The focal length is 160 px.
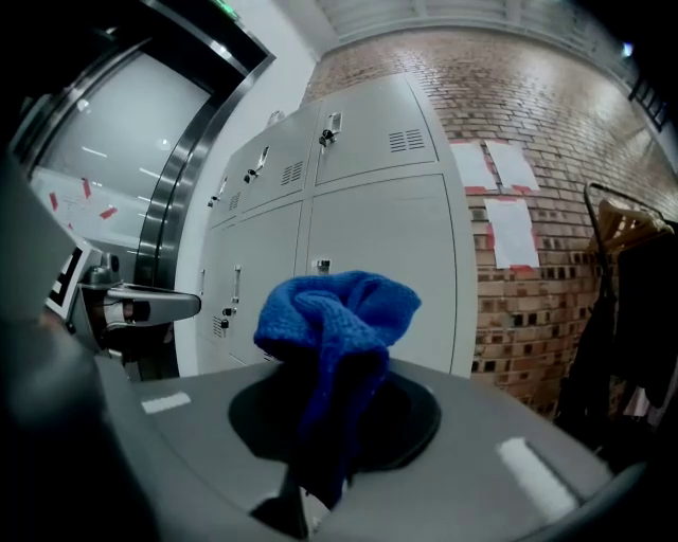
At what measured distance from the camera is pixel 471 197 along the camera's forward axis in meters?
0.535

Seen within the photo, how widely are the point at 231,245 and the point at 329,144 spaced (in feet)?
1.389

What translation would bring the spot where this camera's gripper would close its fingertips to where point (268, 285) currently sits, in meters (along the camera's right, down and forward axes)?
(-0.161, -0.018, 0.248)

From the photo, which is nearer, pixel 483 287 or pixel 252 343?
pixel 252 343

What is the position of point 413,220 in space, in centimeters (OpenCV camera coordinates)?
(11.7, -8.0, 23.8)

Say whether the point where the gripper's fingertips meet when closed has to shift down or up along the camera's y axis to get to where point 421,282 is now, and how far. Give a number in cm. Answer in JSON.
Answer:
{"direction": "up", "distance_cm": 3.6}

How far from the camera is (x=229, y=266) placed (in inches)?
17.67

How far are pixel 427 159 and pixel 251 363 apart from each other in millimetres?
605

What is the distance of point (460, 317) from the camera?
0.189 meters

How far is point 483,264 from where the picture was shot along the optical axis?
0.495 m

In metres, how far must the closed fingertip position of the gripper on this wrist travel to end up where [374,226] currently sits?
0.214

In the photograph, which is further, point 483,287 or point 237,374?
point 483,287

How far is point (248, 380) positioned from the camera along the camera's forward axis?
6.3 centimetres

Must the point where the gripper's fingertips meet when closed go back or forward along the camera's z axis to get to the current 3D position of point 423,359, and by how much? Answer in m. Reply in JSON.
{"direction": "forward", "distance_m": 0.095}

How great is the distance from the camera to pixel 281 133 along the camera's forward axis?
18.29 inches

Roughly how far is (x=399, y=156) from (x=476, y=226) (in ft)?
1.654

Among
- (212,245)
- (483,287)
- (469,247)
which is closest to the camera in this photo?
(469,247)

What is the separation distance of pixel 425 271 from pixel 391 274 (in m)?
0.051

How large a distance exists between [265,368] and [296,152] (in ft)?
1.699

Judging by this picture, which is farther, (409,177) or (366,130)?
(366,130)

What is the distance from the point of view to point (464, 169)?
0.556 m

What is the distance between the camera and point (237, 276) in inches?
16.46

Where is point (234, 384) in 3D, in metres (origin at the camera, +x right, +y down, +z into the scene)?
(-0.049, 0.053, 0.056)

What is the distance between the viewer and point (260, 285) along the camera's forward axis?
0.367 meters

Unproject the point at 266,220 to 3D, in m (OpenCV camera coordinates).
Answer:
(-0.198, -0.133, 0.395)

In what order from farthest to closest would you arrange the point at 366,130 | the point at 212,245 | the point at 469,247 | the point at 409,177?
1. the point at 212,245
2. the point at 366,130
3. the point at 409,177
4. the point at 469,247

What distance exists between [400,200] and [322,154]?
0.249 meters
